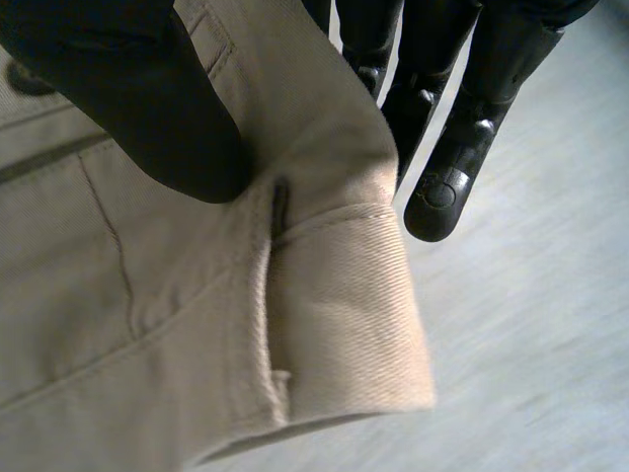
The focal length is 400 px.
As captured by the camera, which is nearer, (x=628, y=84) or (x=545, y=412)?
(x=545, y=412)

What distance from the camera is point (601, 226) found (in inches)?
21.82

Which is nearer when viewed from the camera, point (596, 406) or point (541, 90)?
point (596, 406)

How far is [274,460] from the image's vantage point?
0.483 metres

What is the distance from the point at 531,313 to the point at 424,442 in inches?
8.51

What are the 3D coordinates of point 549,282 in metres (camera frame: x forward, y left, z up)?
(0.537, -0.316, -0.062)

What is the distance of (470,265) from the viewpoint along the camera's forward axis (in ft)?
1.783

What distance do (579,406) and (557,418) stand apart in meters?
0.033

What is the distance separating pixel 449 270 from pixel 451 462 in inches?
9.26

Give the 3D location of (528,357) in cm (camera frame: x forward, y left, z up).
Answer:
(51.5, -27.5, -15.6)

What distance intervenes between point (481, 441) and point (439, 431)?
0.172 feet

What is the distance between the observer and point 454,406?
0.502m

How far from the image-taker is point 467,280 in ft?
1.769

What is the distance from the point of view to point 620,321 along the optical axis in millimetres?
524

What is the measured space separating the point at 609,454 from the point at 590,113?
0.463m

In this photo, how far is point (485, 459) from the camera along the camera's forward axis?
1.600 ft

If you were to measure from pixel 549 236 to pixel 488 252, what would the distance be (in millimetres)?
89

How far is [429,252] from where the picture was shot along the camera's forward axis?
0.549 meters

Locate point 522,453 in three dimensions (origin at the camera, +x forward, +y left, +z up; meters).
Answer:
(0.489, -0.253, -0.265)

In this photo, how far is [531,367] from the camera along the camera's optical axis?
1.680ft

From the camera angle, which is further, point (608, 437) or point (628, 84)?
point (628, 84)
